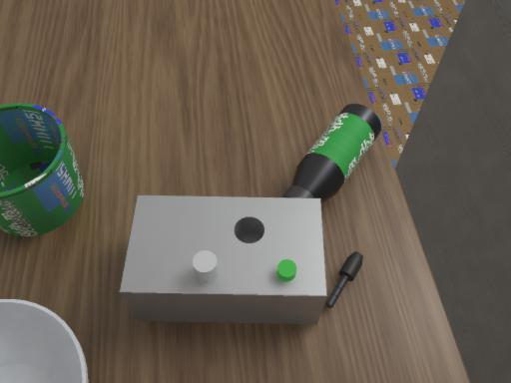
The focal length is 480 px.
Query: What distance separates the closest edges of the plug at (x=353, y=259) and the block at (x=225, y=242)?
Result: around 6 mm
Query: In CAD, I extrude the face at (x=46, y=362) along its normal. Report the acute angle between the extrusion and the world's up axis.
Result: around 36 degrees
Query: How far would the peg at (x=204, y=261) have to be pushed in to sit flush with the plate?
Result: around 18 mm
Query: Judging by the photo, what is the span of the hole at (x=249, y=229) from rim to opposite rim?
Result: around 22 mm
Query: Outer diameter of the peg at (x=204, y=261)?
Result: around 16 mm
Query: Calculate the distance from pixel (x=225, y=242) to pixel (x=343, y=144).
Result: around 146 mm
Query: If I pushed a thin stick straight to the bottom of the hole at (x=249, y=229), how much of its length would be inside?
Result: around 24 mm
